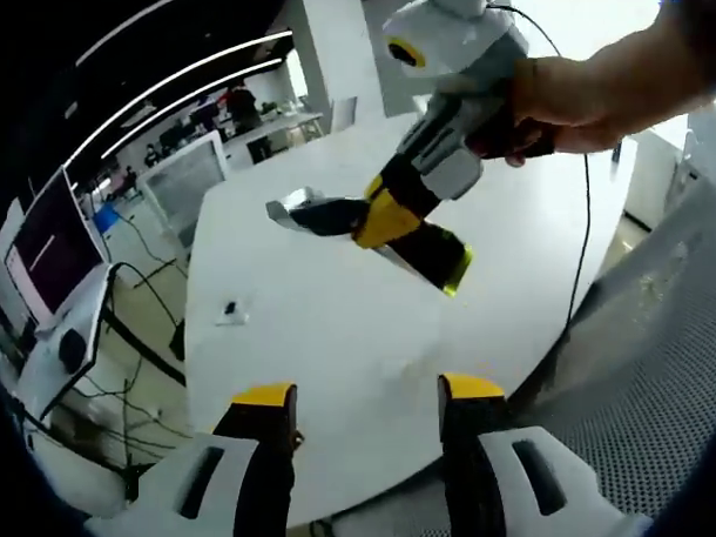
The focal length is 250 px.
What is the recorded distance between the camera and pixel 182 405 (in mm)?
968

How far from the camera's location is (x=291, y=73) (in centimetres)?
412.3

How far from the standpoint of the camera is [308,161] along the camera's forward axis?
80.3 centimetres

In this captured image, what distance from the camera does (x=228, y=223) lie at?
0.577 metres

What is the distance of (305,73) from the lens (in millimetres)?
2346

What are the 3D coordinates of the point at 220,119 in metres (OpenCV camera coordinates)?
(-2.641, -2.786, 3.560)

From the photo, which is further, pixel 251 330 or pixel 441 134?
pixel 251 330

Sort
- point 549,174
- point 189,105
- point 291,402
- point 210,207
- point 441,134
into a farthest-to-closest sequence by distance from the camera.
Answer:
1. point 189,105
2. point 210,207
3. point 549,174
4. point 441,134
5. point 291,402

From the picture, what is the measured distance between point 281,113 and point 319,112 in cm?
247.8

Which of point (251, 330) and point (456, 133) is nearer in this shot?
point (456, 133)

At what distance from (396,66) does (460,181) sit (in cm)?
368.4

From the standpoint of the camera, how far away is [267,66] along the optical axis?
4.106m

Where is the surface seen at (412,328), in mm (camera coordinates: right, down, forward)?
(59, 65, 260)

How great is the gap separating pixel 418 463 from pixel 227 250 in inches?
19.55

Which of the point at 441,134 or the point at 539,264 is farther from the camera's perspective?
the point at 539,264

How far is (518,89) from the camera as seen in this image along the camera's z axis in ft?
0.275

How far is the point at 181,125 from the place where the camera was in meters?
3.595

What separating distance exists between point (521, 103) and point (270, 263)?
399 millimetres

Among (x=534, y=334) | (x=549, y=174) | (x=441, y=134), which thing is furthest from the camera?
(x=549, y=174)

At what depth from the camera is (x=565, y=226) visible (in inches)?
12.27

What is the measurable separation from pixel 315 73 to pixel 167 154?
378.1 centimetres

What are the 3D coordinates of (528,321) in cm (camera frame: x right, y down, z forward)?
(18.8, 5.9, 22.5)

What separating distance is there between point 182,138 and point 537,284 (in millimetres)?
5930
